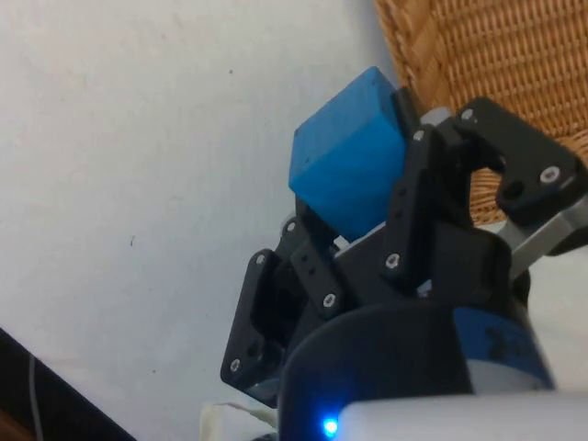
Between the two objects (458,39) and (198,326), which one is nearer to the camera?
(458,39)

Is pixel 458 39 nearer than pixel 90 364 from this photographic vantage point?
Yes

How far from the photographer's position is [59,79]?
1.529 feet

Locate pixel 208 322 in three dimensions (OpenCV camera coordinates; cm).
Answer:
(-10.1, 10.5, 64.2)

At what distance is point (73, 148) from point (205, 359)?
1.003 ft

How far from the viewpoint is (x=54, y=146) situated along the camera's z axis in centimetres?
50.8

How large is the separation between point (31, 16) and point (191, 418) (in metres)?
0.540

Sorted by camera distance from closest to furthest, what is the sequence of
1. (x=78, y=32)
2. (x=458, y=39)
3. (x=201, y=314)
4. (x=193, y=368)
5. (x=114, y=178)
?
(x=458, y=39), (x=78, y=32), (x=114, y=178), (x=201, y=314), (x=193, y=368)

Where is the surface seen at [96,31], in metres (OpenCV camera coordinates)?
(-0.156, -0.155, 0.439)

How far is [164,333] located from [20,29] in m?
0.358

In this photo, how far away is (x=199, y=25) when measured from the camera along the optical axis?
43.1cm

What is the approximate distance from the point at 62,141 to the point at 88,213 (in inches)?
3.20

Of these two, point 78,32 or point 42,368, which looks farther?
point 42,368

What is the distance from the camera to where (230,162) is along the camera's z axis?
0.506 meters

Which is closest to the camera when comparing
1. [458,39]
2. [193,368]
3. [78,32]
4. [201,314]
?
[458,39]

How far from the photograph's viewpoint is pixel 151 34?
0.437 m

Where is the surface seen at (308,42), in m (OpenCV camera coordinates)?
(0.010, -0.145, 0.434)

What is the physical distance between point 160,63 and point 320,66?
0.422ft

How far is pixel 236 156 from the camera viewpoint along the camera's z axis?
0.502 m

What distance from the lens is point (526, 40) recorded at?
1.340 ft

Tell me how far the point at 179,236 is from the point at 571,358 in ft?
1.492

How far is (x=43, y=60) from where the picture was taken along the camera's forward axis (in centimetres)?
45.6

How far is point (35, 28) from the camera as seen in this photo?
1.442 ft
